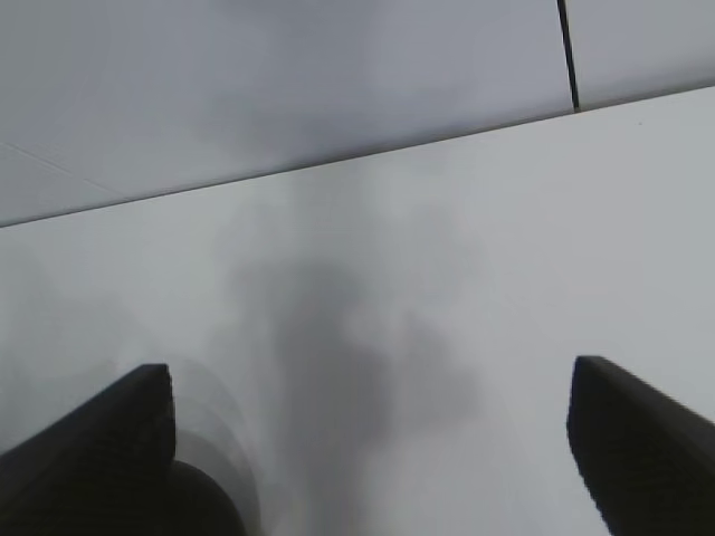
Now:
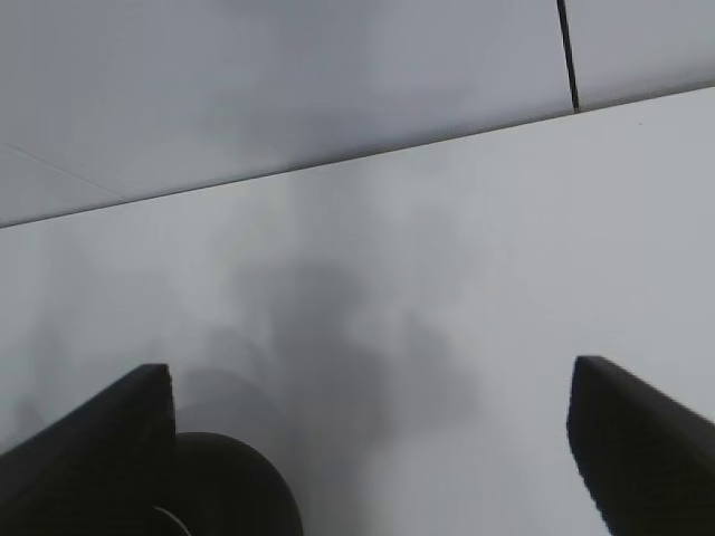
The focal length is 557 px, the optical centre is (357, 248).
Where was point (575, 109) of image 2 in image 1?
[576, 109]
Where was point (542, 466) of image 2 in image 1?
[541, 467]
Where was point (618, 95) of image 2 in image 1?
[618, 95]
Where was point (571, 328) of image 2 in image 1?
[571, 329]
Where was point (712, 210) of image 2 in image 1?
[713, 210]
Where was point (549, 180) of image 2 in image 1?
[548, 180]
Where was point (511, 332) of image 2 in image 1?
[510, 332]
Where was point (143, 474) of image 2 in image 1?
on the gripper
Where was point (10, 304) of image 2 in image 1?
[8, 304]
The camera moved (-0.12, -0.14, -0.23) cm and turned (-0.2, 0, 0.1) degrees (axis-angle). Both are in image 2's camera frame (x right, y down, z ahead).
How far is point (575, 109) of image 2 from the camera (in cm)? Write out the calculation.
Same point in image 1: (576, 109)
Lens distortion: small
Corrected for the turn = (576, 109) rotated by (0.2, 0, -0.1) degrees = (576, 107)
Parallax in y = 107 - 109 = -2 px, too small to triangulate
Depth ≈ 44.2 cm
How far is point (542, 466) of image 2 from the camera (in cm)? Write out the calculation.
Same point in image 1: (541, 467)
Lens distortion: small
Corrected for the turn = (541, 467) rotated by (0.2, 0, -0.1) degrees = (541, 464)
Parallax in y = 464 - 466 = -2 px, too small to triangulate
Depth ≈ 33.6 cm
